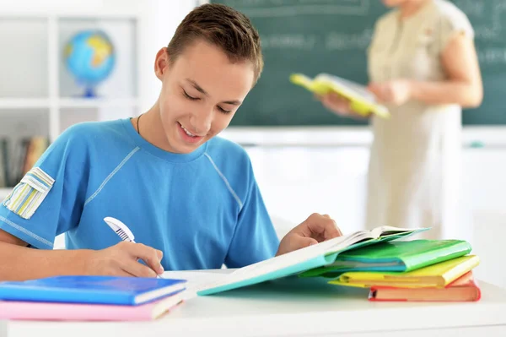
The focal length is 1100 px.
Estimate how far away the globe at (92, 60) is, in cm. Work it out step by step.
Edge pixels: (89, 30), (89, 97)
True size ≈ 24.5 cm
Apparent size = 97 - 30 = 67 px
Depth = focal length × true size / apparent size = 1100 × 24.5 / 67 = 402.2 cm
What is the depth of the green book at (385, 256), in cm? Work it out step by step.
Edge pixels: (316, 268), (465, 255)
True size ≈ 19.4 cm
Apparent size = √((465 - 316)² + (268 - 255)²) = 150 px
Depth = focal length × true size / apparent size = 1100 × 19.4 / 150 = 142.3 cm
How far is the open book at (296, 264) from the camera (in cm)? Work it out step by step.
Edge pixels: (197, 295), (406, 229)
True size ≈ 27.9 cm
Apparent size = √((406 - 197)² + (295 - 229)²) = 219 px
Depth = focal length × true size / apparent size = 1100 × 27.9 / 219 = 140.1 cm
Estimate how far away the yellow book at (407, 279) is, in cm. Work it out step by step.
Edge pixels: (329, 283), (479, 261)
True size ≈ 19.1 cm
Apparent size = √((479 - 329)² + (283 - 261)²) = 152 px
Depth = focal length × true size / apparent size = 1100 × 19.1 / 152 = 138.2 cm
